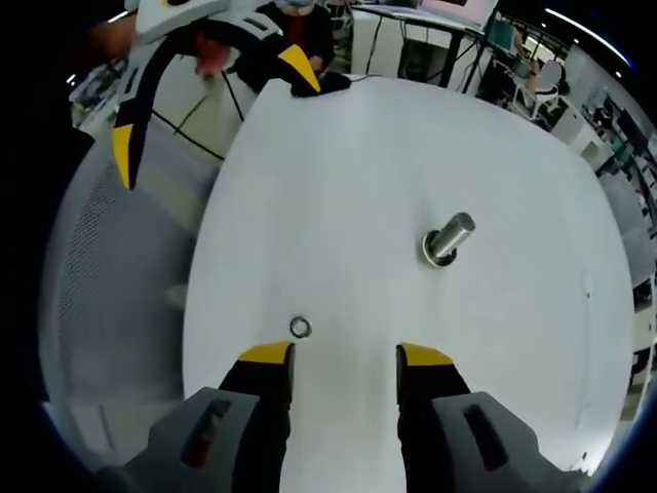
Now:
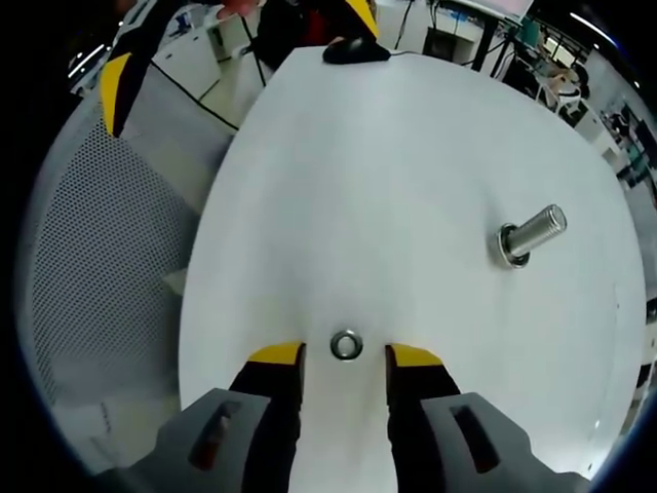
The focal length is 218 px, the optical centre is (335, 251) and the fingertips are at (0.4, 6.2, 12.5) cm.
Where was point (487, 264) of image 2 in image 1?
[416, 265]
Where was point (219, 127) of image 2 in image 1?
[206, 161]
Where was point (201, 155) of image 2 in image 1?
[191, 184]
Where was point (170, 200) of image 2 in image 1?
[168, 225]
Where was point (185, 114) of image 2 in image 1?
[176, 152]
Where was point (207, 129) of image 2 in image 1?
[196, 163]
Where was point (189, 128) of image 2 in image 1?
[182, 164]
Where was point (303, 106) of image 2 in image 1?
[274, 142]
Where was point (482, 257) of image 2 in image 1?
[412, 259]
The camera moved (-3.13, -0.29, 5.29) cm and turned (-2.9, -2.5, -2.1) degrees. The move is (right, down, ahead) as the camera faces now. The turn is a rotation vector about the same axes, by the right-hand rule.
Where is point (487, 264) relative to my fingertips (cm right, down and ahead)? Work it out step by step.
Same point in image 1: (416, 265)
Lens distortion: too large to triangulate
Depth ≈ 13.4 cm
Right of the camera ≈ 11.2 cm
Down from the camera ≈ 1.0 cm
Offset = (right, down, depth) - fingertips = (11.2, 1.0, 13.4) - (0.4, 6.2, 12.5) = (10.8, -5.2, 0.9) cm
Is that point where the fingertips would close? no
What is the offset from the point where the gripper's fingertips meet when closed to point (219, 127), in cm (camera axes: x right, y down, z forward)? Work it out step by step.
Same point in image 1: (206, 161)
Lens distortion: too large to triangulate
Depth ≈ 17.8 cm
Right of the camera ≈ -12.2 cm
Down from the camera ≈ -12.9 cm
Offset = (right, down, depth) - fingertips = (-12.2, -12.9, 17.8) - (0.4, 6.2, 12.5) = (-12.6, -19.1, 5.3) cm
Is that point where the fingertips would close? no
